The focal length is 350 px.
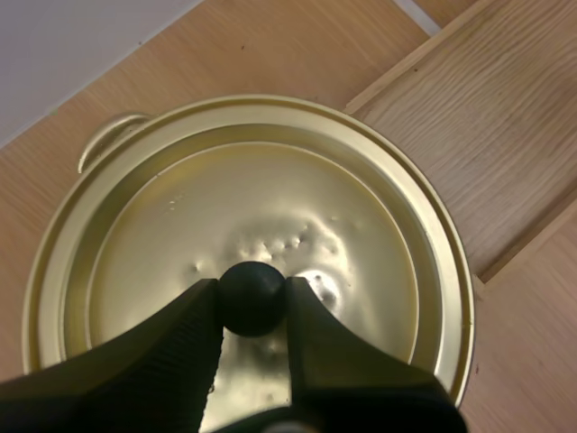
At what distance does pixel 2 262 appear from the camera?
0.240 meters

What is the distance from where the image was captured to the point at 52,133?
0.257m

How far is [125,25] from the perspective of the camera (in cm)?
25.8

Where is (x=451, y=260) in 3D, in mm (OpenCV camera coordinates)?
(71, 20, 159)

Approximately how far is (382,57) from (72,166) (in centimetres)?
25.0

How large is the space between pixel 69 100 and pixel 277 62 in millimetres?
160

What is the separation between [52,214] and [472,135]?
313 millimetres

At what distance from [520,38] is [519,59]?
0.019 meters

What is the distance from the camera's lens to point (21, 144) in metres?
0.255

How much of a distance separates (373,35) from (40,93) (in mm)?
256

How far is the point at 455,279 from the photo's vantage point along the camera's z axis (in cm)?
15.8

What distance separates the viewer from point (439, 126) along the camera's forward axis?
0.865 ft

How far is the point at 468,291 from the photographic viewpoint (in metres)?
0.158

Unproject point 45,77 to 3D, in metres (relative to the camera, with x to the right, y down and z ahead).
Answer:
(-0.180, -0.100, 0.251)

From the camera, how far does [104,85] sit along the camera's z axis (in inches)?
10.46

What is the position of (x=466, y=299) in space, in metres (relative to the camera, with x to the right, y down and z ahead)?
(0.078, 0.038, 0.158)

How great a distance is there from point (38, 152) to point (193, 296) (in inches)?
8.92

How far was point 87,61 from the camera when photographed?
0.257m
